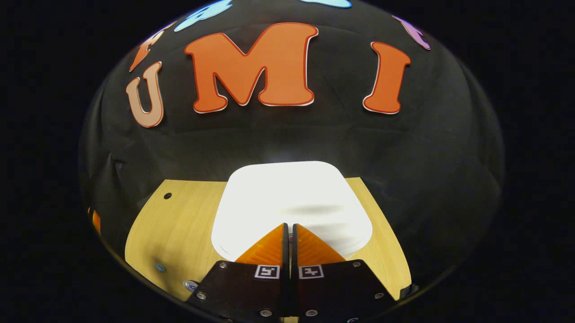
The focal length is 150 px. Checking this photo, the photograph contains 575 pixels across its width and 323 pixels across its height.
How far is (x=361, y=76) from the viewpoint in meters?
0.275

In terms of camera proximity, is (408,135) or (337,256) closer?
(337,256)

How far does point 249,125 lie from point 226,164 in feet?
0.724

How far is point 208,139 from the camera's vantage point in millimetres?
432

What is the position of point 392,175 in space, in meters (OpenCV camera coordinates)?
(0.484, 0.052, 0.542)

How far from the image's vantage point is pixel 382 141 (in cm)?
43.8

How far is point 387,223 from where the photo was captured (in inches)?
14.82

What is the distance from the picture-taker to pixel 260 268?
2.45 inches

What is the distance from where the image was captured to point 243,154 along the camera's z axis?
19.25 inches

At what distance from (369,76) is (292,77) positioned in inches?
8.30

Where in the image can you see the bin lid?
[292, 197]

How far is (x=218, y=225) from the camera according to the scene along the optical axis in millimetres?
162

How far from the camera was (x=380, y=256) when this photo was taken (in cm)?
26.9

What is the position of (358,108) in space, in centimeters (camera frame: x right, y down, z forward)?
(20.3, -18.8, 35.3)

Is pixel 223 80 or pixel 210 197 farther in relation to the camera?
pixel 210 197

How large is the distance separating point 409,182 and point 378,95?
443 mm

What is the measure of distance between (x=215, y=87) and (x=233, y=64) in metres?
0.087

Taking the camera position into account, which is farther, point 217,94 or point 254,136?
point 254,136
